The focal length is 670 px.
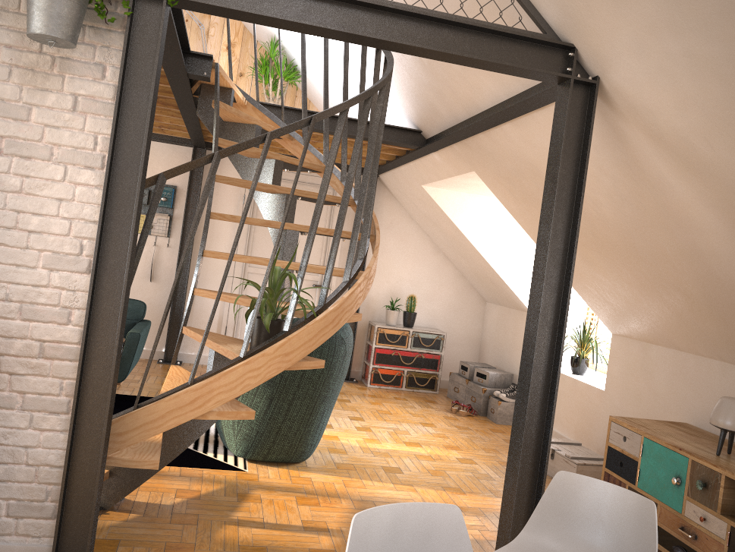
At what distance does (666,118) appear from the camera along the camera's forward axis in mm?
2875

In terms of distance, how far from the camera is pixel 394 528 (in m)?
1.59

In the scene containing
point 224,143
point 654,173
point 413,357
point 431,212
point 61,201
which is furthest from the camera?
point 413,357

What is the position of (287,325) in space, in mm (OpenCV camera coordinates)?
(-383, 236, 3237)

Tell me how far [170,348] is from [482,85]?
4779 millimetres

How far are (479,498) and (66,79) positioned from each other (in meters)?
3.38

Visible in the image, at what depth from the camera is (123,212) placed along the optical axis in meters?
2.70

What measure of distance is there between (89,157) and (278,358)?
120 centimetres

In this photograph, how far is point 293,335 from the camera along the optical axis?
3.18 meters

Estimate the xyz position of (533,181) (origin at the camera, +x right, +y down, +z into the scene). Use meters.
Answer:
(1.10, -0.62, 4.44)

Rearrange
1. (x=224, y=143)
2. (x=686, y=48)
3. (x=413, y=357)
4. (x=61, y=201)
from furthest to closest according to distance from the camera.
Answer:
1. (x=413, y=357)
2. (x=224, y=143)
3. (x=61, y=201)
4. (x=686, y=48)

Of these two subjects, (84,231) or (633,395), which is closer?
(84,231)

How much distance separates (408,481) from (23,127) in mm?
3132

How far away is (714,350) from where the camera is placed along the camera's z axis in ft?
13.8

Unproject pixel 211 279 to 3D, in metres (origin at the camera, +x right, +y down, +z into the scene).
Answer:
(-1.73, 0.04, 7.44)

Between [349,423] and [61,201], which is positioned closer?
[61,201]

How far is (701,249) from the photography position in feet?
11.3

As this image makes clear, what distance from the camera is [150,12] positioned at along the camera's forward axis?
8.77ft

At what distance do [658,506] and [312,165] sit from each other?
2.98m

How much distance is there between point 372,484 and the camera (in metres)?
4.32

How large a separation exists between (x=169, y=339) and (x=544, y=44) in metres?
5.49

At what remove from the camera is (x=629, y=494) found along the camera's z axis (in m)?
1.96

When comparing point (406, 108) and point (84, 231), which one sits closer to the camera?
point (84, 231)
